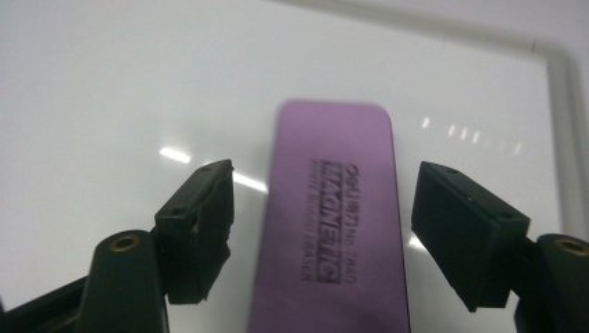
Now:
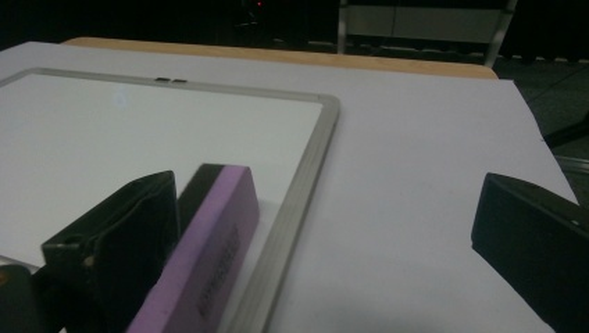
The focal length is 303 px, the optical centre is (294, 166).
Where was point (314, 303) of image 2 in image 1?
out of view
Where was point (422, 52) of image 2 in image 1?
out of view
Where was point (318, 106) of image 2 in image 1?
[532, 70]
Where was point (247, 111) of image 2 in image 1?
[418, 69]
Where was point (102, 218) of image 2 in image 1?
on the gripper
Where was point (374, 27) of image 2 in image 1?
out of view
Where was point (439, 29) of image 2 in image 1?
out of view
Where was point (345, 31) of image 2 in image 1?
out of view
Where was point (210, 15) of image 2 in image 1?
out of view
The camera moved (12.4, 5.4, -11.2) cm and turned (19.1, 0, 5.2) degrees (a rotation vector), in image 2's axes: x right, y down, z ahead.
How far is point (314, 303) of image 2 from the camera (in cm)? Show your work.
Same point in image 1: out of view, so can't triangulate
Estimated depth ≈ 16.9 cm
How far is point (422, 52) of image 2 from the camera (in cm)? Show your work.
Same point in image 1: out of view, so can't triangulate
Estimated depth ≈ 163.4 cm
